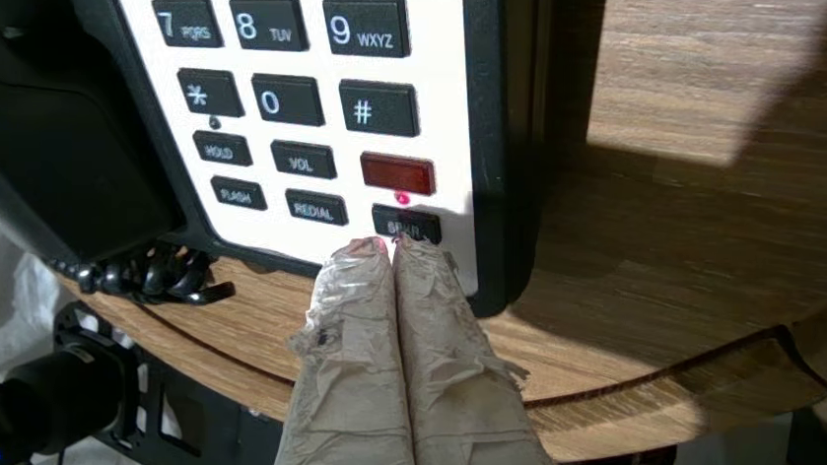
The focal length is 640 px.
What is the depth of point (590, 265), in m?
0.147
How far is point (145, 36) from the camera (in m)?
0.133
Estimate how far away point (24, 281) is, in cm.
72.4
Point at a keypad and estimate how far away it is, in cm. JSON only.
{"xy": [292, 97], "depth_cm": 12.4}
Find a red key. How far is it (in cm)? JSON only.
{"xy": [398, 173], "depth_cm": 12.5}
